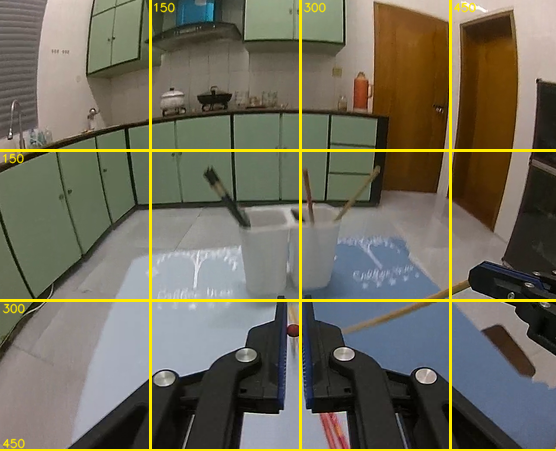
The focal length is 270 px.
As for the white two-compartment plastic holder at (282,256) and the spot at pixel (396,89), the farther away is the spot at pixel (396,89).
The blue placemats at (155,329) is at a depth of 1.1 feet.
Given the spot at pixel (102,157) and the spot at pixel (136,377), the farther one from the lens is the spot at pixel (102,157).
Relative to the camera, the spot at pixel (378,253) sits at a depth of 1.7 feet.
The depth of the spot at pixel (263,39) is 5.5 feet.
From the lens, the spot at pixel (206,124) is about 6.2 feet away.
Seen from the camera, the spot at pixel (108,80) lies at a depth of 6.8 feet.
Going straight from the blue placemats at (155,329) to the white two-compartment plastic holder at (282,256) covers 0.7 feet.
